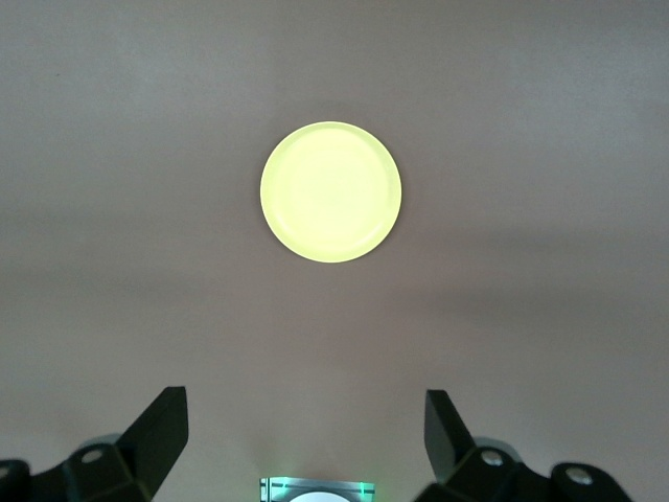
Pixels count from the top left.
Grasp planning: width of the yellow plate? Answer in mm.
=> 184 mm
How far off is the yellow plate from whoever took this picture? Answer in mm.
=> 538 mm
